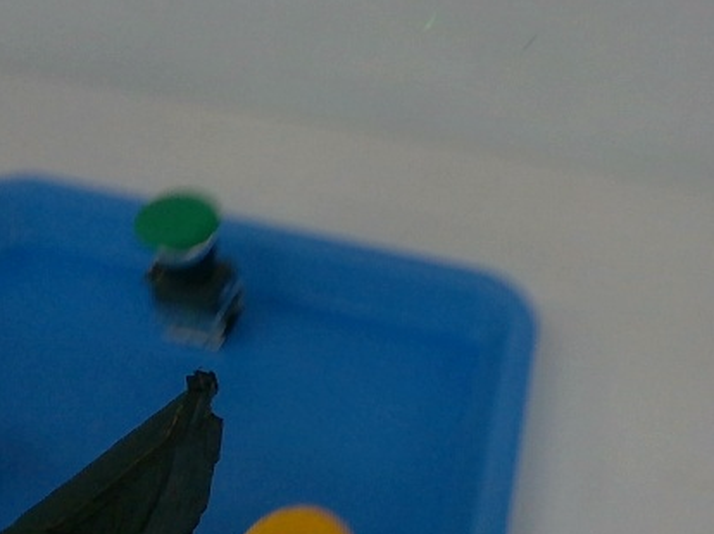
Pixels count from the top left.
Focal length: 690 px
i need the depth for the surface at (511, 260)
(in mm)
about 405 mm

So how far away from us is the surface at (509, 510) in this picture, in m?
about 0.27 m

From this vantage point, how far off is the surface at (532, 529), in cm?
about 29 cm

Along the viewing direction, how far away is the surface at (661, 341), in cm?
about 36 cm

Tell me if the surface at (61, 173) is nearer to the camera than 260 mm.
no

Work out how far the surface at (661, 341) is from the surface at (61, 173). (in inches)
about 15 in

